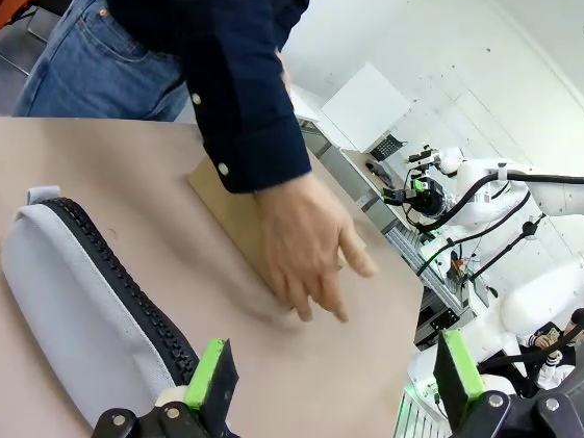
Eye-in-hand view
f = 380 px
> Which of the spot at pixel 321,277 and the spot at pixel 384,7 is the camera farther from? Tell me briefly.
The spot at pixel 384,7, it's more distant.
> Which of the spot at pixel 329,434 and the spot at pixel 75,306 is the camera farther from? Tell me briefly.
The spot at pixel 329,434, it's more distant.
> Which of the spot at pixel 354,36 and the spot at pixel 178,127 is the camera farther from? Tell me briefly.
The spot at pixel 354,36, it's more distant.
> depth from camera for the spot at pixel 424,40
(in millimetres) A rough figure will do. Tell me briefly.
It's 2917 millimetres away.
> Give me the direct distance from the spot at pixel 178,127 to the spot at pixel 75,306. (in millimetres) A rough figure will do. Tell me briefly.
Estimated: 455 millimetres.
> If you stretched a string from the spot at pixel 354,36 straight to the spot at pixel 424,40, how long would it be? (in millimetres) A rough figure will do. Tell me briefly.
Best guess: 634 millimetres.
